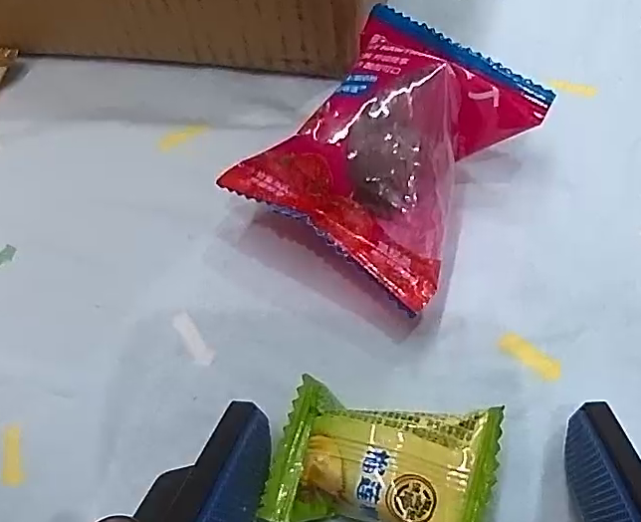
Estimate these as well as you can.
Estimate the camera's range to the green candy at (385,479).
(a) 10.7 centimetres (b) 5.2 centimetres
a
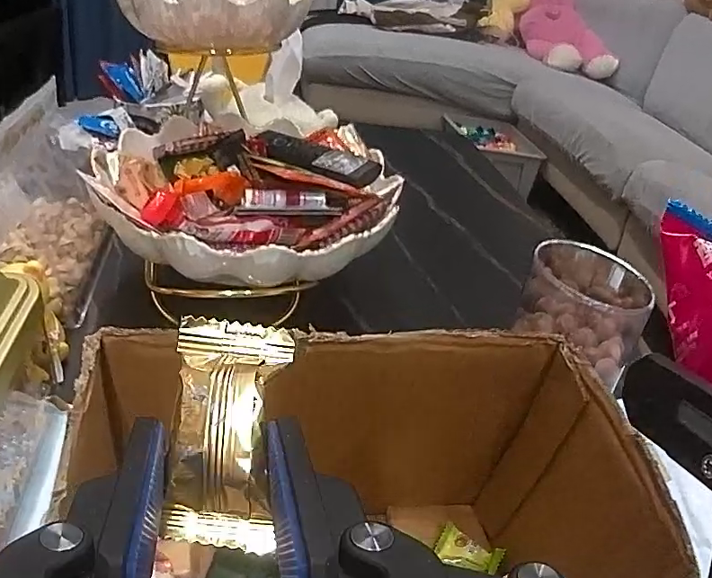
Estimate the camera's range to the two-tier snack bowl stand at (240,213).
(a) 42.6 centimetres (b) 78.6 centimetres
a
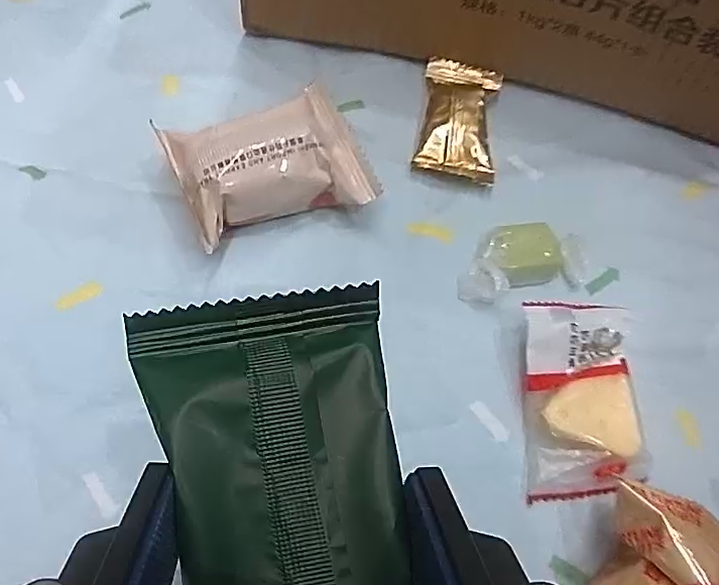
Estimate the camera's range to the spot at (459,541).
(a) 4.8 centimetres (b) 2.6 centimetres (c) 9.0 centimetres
c
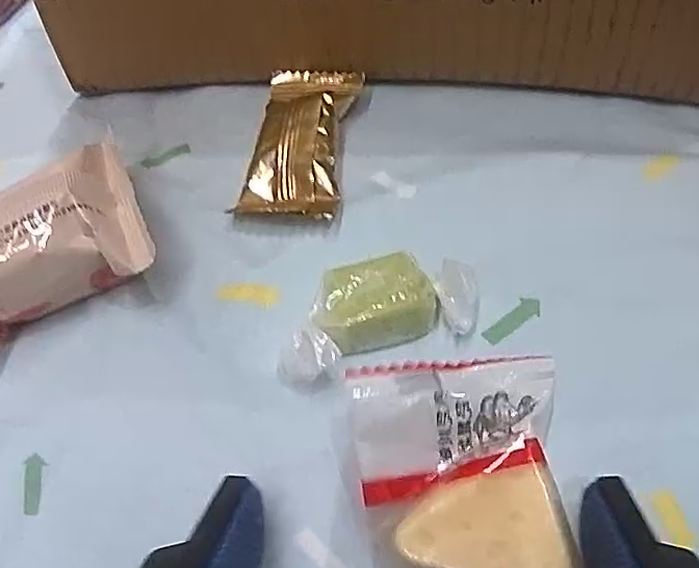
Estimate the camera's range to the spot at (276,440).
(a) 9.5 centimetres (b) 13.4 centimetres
b
